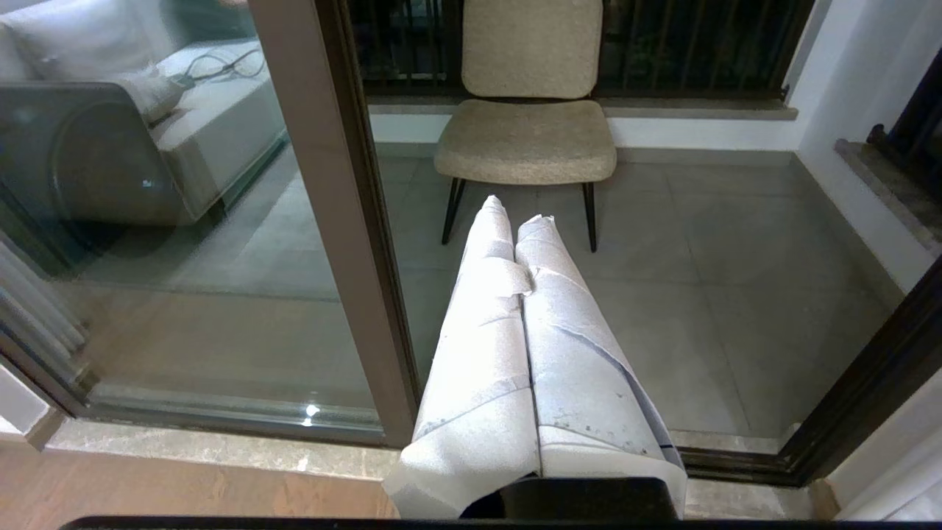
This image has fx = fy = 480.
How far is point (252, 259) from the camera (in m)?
0.84
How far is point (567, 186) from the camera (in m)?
2.19
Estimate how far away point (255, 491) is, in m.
1.20
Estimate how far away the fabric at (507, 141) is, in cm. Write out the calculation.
Actual size ~ 62.9 cm
Edges: (439, 141), (613, 143)
Size in pixels = sqrt((613 - 439)**2 + (143 - 141)**2) = 174 px
Distance from the camera = focal length * actual size / size in pixels = 480 * 62.9 / 174 = 173.5 cm
